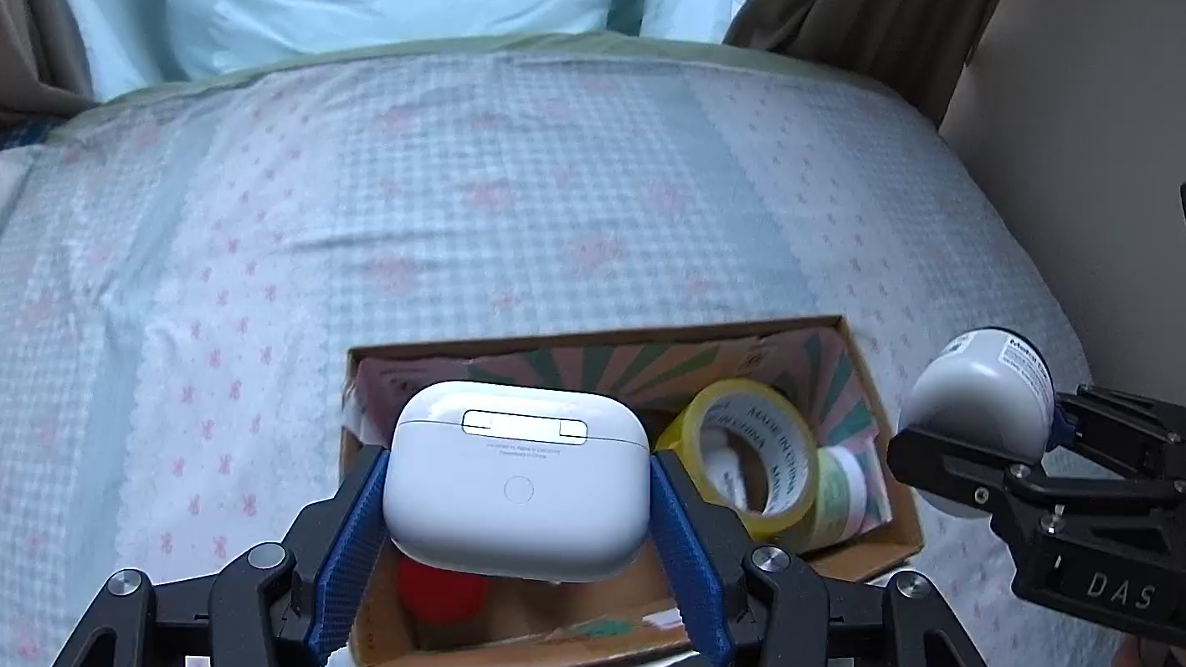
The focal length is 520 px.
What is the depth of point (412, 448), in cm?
10.1
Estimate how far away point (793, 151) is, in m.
0.537
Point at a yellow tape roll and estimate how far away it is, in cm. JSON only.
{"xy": [736, 406], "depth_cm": 29.3}
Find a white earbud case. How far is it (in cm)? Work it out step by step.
Pixel: (509, 481)
Edge pixels: (387, 469), (649, 495)
Apparent size = √((649 − 387)² + (495 − 469)²) = 263 px
True size ≈ 5.4 cm
Distance = focal length × true size ÷ apparent size = 520 × 5.4 ÷ 263 = 10.7 cm
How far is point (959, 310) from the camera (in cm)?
42.7
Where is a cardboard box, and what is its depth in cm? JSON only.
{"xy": [602, 628], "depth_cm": 24.2}
